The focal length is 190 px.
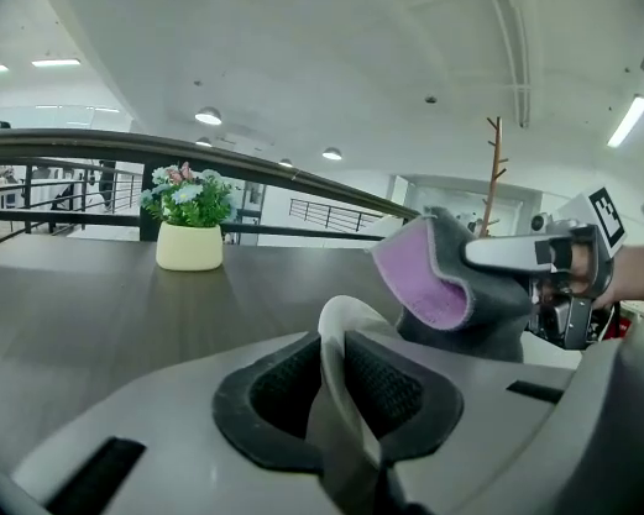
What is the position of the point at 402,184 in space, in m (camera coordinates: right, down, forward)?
(2.435, -2.202, 5.105)

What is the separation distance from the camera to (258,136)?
18.029 ft

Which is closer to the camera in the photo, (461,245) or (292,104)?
(461,245)

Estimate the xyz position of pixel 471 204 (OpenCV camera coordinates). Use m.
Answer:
(4.344, -1.483, 4.359)

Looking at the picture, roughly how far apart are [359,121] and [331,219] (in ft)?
10.80

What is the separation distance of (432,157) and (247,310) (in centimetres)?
482.4

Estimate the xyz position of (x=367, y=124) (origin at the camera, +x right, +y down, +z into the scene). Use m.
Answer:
(1.228, -3.663, 4.299)

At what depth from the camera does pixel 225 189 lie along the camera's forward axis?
355 millimetres

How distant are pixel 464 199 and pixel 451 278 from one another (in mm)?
6211

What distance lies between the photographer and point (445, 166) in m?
3.37

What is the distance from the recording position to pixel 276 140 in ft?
19.05

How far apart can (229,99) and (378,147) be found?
420.3 centimetres

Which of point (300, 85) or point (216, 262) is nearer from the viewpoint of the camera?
point (216, 262)

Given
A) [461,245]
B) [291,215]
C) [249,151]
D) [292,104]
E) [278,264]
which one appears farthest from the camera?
[291,215]

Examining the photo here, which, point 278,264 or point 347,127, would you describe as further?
point 347,127

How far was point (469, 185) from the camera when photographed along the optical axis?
142.29 inches

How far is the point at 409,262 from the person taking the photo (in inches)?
6.10

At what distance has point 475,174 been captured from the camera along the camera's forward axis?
294.4cm

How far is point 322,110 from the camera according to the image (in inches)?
161.51

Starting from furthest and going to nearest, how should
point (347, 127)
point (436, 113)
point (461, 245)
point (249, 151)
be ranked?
point (249, 151) → point (347, 127) → point (436, 113) → point (461, 245)

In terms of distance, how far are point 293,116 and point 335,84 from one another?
6.196 feet

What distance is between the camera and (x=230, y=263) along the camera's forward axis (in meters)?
0.39

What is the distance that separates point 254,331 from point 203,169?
50.8cm
